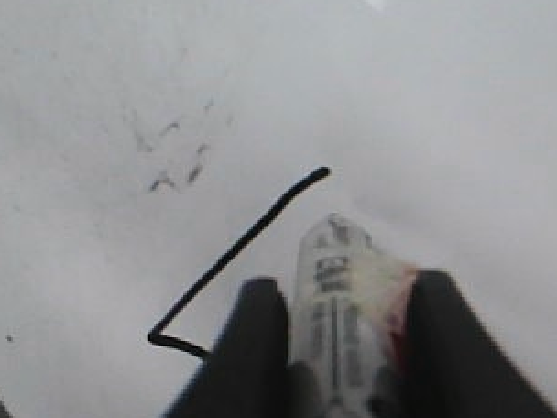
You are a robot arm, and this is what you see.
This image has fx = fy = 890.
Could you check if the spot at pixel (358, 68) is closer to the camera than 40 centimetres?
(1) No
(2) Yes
2
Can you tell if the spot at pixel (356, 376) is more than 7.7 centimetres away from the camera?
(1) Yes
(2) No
1
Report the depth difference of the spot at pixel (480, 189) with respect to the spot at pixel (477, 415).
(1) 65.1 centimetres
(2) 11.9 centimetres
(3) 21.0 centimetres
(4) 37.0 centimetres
2
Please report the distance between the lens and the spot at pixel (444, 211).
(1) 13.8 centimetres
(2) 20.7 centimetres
2
